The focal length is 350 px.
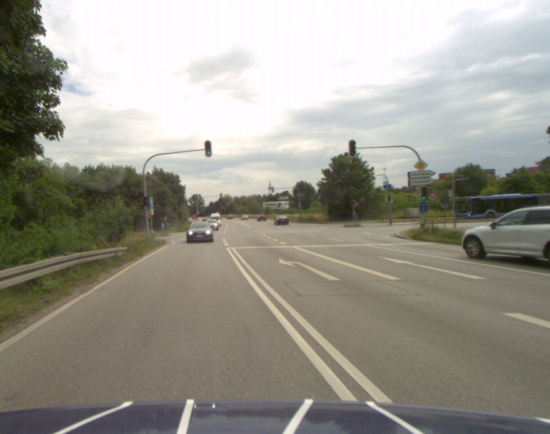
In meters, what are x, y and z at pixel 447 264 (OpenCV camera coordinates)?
(5.26, 1.55, 12.95)

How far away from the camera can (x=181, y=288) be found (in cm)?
819

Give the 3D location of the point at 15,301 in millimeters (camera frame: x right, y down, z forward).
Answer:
(-5008, 1632, 5776)

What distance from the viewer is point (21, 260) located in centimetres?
929

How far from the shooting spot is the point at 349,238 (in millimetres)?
25977

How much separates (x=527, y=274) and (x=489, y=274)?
933 mm

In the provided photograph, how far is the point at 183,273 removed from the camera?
10391mm

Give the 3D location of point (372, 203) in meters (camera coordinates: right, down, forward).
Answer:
(14.40, -2.08, 60.93)

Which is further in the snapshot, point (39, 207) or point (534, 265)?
point (39, 207)

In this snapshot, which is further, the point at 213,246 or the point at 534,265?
the point at 213,246

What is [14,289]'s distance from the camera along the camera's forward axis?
5.30m

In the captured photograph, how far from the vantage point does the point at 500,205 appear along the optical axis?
177 ft

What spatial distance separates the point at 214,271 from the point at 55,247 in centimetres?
709

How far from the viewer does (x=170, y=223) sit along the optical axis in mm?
52946

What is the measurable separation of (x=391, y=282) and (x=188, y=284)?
498 cm

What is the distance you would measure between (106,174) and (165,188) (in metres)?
9.63

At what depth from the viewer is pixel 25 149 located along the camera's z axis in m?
7.60

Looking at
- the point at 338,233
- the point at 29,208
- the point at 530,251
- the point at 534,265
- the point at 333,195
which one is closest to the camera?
the point at 530,251

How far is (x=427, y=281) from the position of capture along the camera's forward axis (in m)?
9.85

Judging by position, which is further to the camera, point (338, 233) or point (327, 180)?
point (327, 180)

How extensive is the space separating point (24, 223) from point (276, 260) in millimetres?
15328

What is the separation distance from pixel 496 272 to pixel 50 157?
60.5 metres

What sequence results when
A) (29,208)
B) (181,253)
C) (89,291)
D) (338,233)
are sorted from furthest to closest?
(338,233) > (29,208) > (181,253) > (89,291)
